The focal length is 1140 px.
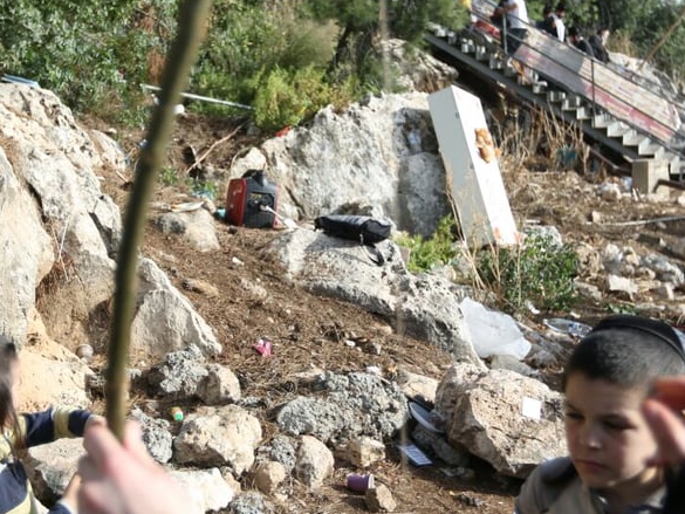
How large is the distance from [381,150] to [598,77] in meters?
8.76

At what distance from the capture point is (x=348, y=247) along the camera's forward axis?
9262 millimetres

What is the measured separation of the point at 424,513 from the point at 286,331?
7.38ft

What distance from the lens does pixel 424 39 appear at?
63.5ft

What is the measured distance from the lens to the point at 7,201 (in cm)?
585

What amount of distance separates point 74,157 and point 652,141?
14158 millimetres

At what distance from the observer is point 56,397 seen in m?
5.94

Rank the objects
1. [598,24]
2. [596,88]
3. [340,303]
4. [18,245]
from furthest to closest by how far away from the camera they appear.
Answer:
[598,24] → [596,88] → [340,303] → [18,245]

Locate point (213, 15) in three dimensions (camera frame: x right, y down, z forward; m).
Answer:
(-1.70, -3.18, 14.92)

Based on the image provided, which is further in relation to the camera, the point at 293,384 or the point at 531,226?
the point at 531,226

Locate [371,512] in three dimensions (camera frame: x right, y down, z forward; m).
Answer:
(0.15, 1.31, 5.82)

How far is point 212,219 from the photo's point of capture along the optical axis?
375 inches

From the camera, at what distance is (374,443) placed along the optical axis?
631 centimetres

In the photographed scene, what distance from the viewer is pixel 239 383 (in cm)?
682

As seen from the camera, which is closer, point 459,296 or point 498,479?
point 498,479

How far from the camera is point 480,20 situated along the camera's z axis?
20381mm

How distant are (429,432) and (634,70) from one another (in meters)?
18.3

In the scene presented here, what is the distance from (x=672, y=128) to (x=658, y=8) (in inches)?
379

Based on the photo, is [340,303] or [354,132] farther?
[354,132]

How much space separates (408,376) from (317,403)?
3.86 feet

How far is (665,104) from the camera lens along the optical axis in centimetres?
2099

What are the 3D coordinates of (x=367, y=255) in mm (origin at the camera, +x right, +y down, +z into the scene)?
(198, -10, 9235)

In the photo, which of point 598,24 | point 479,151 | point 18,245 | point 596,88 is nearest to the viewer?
point 18,245
